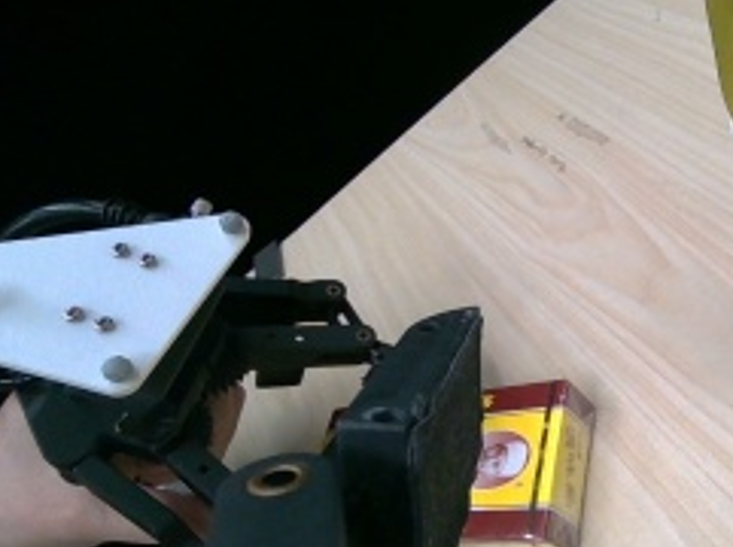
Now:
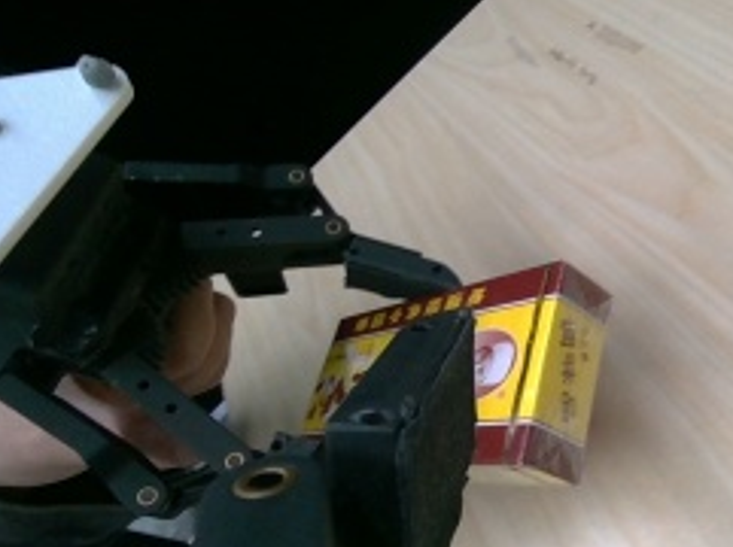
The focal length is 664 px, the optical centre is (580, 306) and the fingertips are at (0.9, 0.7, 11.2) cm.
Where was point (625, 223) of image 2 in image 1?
[592, 305]
